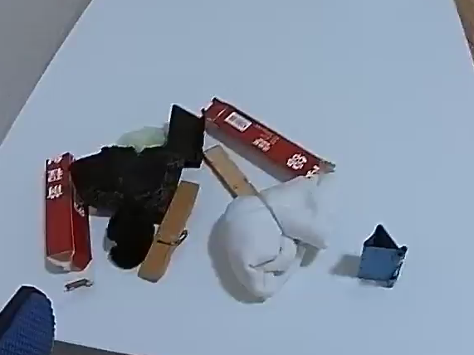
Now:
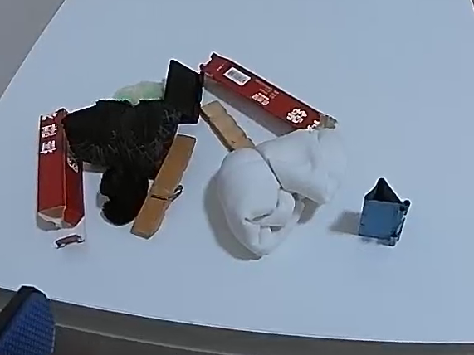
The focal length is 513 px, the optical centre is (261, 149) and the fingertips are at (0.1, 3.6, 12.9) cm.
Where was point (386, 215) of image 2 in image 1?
[384, 260]
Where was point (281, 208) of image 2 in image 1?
[284, 254]
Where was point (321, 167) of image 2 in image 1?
[321, 212]
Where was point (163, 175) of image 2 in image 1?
[169, 220]
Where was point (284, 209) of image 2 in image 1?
[286, 254]
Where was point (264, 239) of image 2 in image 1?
[267, 283]
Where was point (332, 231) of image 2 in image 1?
[332, 274]
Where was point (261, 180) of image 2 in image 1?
[264, 226]
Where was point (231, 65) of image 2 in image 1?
[232, 109]
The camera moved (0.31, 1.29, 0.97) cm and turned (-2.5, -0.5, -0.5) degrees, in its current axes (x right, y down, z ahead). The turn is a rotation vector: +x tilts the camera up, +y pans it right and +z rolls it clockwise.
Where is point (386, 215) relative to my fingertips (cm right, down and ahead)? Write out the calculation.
Same point in image 1: (384, 260)
Lens distortion: too large to triangulate
Depth ≈ 23.5 cm
Right of the camera = (x - centre x) * depth / focal length = (386 - 261) * 23.5 / 513 = 5.7 cm
Down from the camera = (y - centre y) * depth / focal length = (215 - 149) * 23.5 / 513 = 3.0 cm
From the fingertips = (right, down, depth) - fingertips = (5.7, 3.0, 23.5) - (0.1, 3.6, 12.9) = (5.6, -0.6, 10.6) cm
Between the fingers? no
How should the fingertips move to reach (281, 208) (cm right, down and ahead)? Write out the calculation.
Same point in image 1: (284, 254)
Lens distortion: small
With the camera's turn undone = (284, 254) rotated by (2.5, 0.5, 0.5) degrees = (287, 231)
Disparity in y = 231 - 208 = 23 px
Pixels from centre = 231 - 149 = 82 px
Depth = (focal length * move down - pixels from centre * move ahead) / disparity = (513 * 1.29 - 82 * 0.97) / 23 = (661.77 - 79.54) / 23 = 582.23 / 23 = 25.3 cm
Right of the camera = (x - centre x) * depth / focal length = (281 - 261) * 25.3 / 513 = 1.0 cm
Down from the camera = (y - centre y) * depth / focal length = (208 - 149) * 25.3 / 513 = 2.9 cm
From the fingertips = (right, down, depth) - fingertips = (1.0, 2.9, 25.3) - (0.1, 3.6, 12.9) = (0.9, -0.7, 12.4) cm
Between the fingers? no
